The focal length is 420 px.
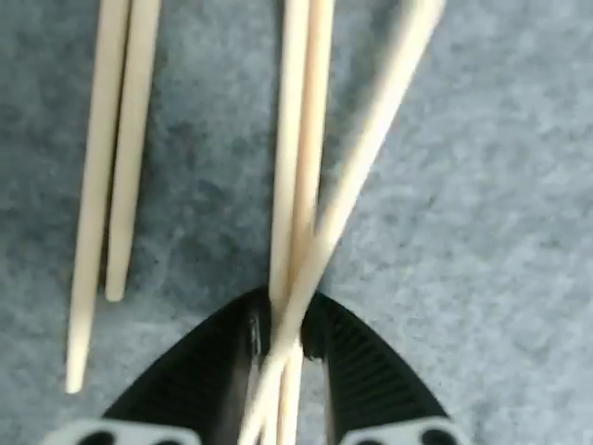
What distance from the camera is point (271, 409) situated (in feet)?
0.399

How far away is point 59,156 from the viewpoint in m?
0.108

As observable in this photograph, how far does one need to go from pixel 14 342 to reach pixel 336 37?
0.414 ft

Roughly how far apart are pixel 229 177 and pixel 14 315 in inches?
3.04

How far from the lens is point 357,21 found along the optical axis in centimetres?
9.7

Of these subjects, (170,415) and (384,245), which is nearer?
(170,415)

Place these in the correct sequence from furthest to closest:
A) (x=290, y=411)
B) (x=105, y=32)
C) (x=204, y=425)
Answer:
(x=290, y=411) → (x=105, y=32) → (x=204, y=425)

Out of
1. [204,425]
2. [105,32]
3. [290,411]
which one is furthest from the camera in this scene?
[290,411]

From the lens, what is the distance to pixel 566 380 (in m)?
0.124

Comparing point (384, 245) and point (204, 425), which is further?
point (384, 245)

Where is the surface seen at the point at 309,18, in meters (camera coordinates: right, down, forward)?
(0.000, -0.047, 0.096)

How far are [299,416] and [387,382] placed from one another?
5.0 cm

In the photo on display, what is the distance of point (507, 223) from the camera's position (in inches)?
4.34

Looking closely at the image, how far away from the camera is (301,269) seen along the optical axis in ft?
0.357

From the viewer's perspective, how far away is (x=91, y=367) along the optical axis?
0.415ft

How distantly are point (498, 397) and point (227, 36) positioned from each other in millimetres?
126

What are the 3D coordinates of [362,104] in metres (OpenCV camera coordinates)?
(0.013, -0.029, 0.102)

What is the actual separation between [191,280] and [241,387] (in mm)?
34

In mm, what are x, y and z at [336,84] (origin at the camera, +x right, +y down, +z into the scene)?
(7, -33, 101)

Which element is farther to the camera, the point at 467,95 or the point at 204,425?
the point at 467,95

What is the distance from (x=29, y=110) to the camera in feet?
0.346

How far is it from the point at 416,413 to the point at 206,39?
94 millimetres

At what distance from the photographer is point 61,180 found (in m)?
0.110
